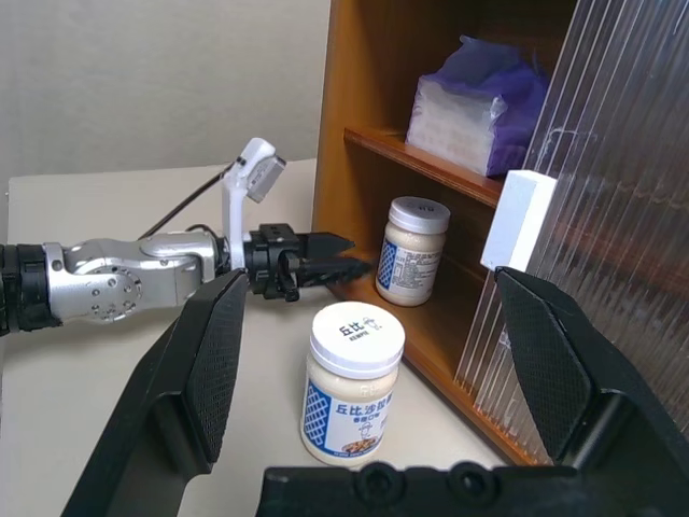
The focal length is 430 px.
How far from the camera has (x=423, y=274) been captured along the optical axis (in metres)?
0.375

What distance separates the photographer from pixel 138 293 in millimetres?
301

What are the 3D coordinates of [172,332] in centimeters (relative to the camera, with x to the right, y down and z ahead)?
(-3.1, 1.4, 7.8)

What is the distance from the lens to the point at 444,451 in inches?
11.04

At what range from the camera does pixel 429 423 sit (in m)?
0.298

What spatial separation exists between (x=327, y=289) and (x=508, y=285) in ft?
1.103

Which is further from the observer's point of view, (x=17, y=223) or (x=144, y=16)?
(x=144, y=16)

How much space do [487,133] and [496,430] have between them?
198mm

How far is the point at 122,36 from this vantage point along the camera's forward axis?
839mm

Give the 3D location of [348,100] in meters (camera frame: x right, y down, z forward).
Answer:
(0.008, -0.137, 0.370)

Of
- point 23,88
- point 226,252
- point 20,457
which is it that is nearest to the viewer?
point 20,457

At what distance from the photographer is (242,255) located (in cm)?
33.0

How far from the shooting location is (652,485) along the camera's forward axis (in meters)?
0.061

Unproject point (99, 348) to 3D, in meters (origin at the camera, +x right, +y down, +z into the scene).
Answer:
(-0.188, 0.072, 0.331)

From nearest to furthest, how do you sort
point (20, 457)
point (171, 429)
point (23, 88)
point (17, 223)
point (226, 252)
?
1. point (171, 429)
2. point (20, 457)
3. point (226, 252)
4. point (17, 223)
5. point (23, 88)

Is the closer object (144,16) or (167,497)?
(167,497)

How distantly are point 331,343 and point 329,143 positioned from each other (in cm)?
21.0

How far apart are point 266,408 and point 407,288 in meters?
0.161

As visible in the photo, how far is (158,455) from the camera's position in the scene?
0.067 metres

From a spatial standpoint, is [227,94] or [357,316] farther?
[227,94]

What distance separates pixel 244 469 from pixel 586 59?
288 mm

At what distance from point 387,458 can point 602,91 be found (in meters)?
0.239

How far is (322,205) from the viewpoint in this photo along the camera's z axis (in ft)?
1.335
